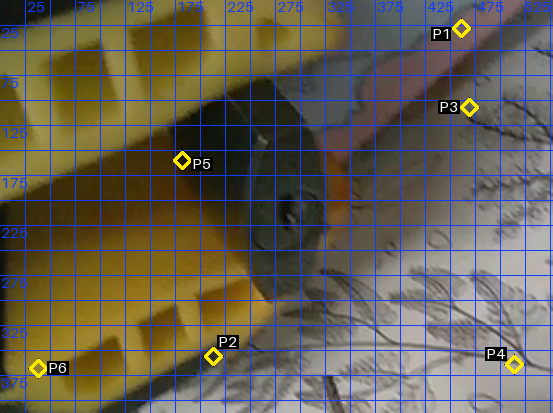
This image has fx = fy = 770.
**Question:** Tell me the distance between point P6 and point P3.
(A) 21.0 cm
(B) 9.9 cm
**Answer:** B

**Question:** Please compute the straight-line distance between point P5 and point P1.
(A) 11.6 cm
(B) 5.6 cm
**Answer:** B

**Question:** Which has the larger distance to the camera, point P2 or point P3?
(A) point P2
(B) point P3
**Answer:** B

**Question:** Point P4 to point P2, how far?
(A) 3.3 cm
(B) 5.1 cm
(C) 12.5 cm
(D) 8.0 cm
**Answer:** B

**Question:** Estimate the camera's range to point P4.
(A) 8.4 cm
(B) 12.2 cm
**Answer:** B

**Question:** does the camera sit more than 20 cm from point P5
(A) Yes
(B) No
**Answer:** B

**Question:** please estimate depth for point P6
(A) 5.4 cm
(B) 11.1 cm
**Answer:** B

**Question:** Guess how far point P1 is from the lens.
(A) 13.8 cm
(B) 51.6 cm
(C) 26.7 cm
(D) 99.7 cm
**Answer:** A

